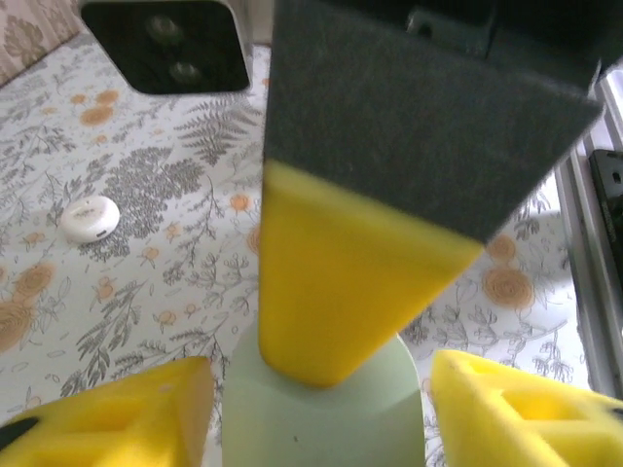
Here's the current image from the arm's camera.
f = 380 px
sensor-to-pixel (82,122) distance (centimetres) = 46.3
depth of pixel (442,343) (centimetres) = 27.6
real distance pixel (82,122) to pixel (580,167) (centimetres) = 57.1
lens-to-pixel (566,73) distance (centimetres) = 6.2
